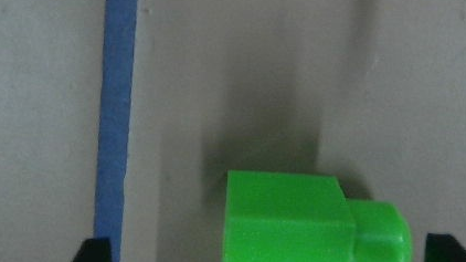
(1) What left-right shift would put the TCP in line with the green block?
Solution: Right by 0.011 m
